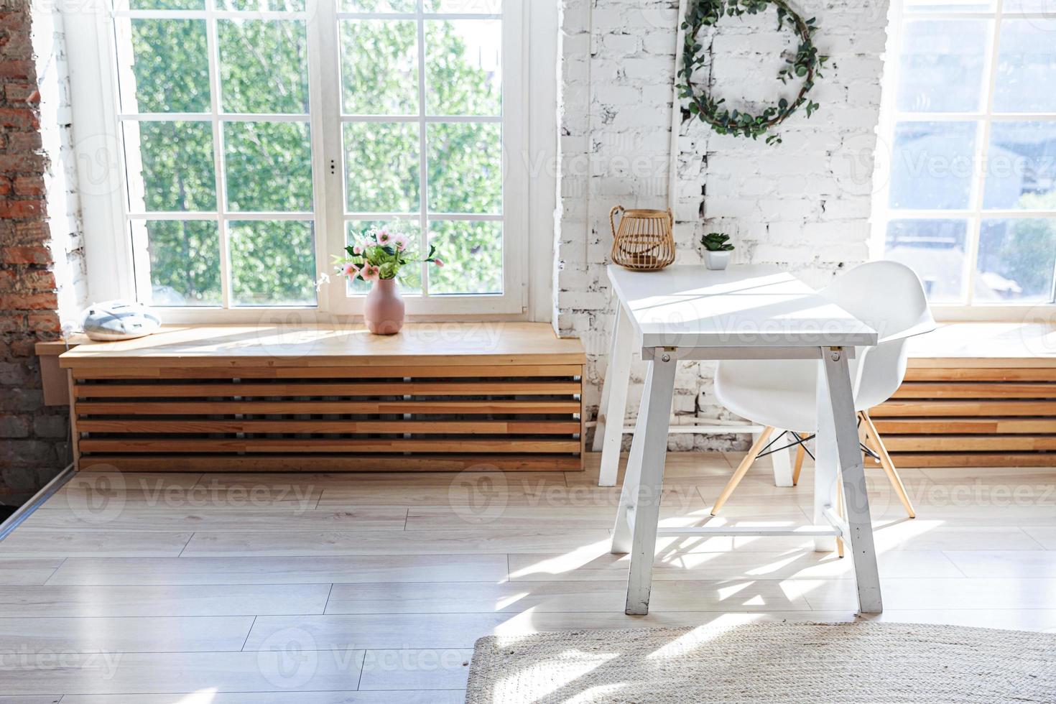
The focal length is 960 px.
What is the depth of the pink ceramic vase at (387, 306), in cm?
350.8
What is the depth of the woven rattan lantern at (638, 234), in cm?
314.5
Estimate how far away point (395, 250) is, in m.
3.447
